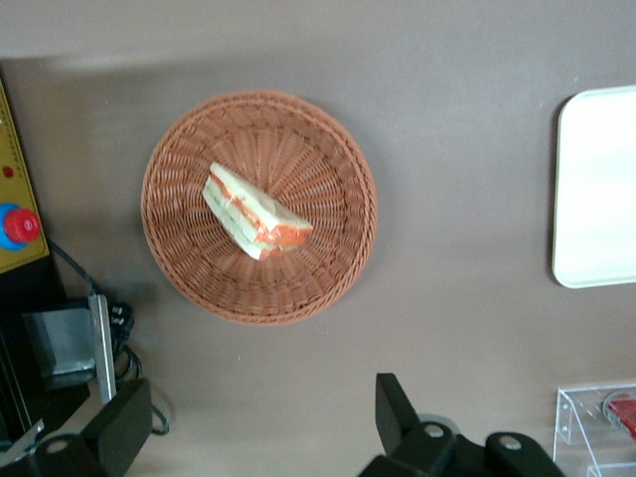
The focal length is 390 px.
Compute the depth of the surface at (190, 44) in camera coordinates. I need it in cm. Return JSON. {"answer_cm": 48.4}
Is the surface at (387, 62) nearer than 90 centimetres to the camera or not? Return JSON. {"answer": true}
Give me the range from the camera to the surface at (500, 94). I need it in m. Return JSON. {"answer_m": 0.497}
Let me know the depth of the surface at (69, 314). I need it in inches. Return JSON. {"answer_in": 19.6}
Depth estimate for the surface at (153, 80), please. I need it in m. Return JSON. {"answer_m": 0.494}
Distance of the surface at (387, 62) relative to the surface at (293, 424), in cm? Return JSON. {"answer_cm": 54.4}
